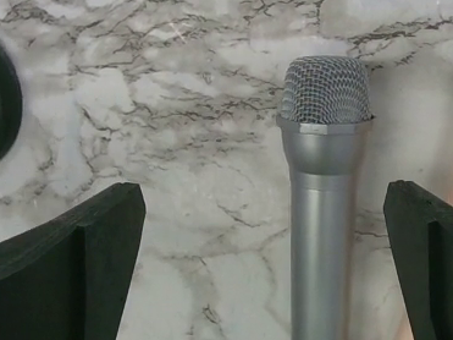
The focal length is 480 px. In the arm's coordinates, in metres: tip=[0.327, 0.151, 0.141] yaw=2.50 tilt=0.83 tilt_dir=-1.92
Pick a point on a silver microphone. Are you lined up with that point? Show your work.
Silver microphone: pixel (324, 120)
Where the gripper would land if it went straight down: (321, 156)
Offset right in the image: about 0.002 m
Offset up in the image: about 0.017 m
Image right, in the arm's axes = (cos(yaw), sin(yaw)) = (cos(2.50), sin(2.50)) = (-0.801, 0.598)
Image up, in the arm's axes = (-sin(yaw), cos(yaw)) = (-0.598, -0.801)
Move = offset right * image right + offset up * image up = 0.002 * (-0.801, 0.598) + 0.017 * (-0.598, -0.801) = (-0.012, -0.012) m
Goal = tip + move = (0.327, 0.151) + (-0.012, -0.012) = (0.315, 0.139) m
Distance to move = sqrt((-0.012)^2 + (-0.012)^2) = 0.017 m
Lined up (within 0.02 m)? 0.017 < 0.02, so yes
